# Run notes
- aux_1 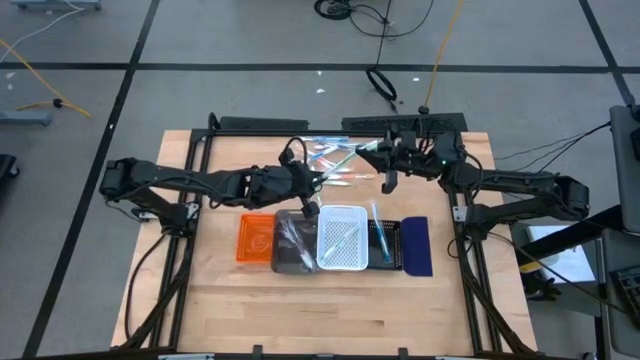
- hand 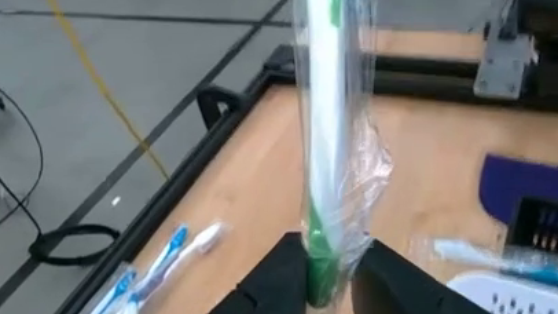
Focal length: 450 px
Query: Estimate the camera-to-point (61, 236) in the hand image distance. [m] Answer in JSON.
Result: {"result_m": 1.53}
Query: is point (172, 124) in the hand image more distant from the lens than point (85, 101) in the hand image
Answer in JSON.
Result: {"result": false}
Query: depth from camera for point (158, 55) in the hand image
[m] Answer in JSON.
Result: {"result_m": 2.68}
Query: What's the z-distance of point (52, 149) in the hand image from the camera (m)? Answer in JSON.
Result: {"result_m": 2.15}
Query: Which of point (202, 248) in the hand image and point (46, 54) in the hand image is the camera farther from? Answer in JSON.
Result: {"result": "point (46, 54) in the hand image"}
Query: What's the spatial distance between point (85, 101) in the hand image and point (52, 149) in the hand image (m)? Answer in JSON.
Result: {"result_m": 0.39}
